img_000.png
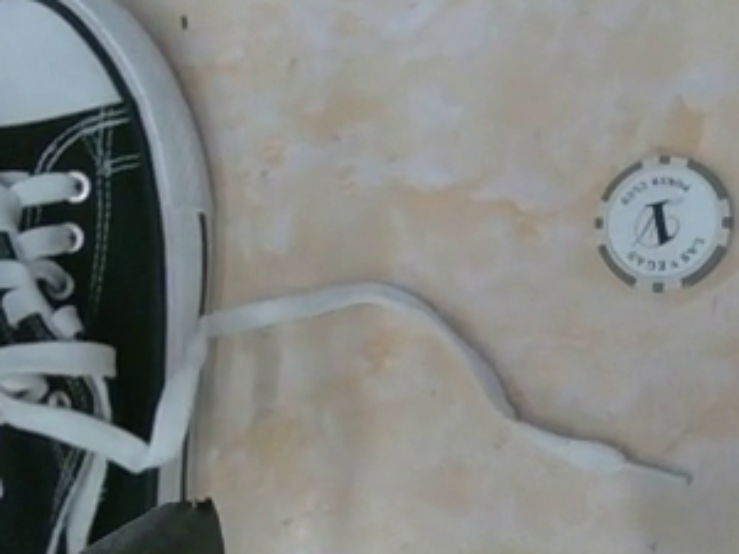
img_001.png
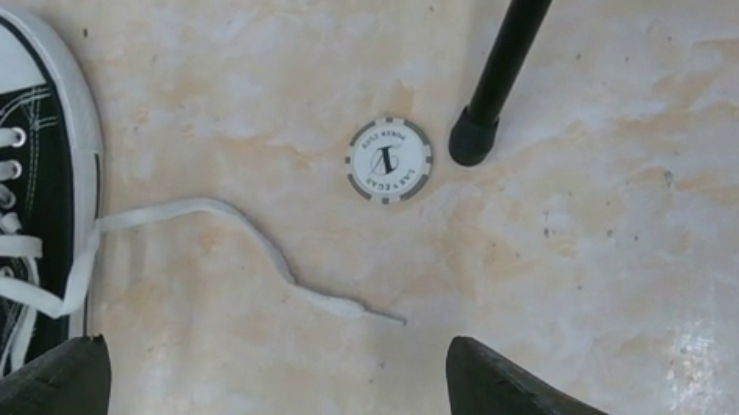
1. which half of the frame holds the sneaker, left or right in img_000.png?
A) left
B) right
A)
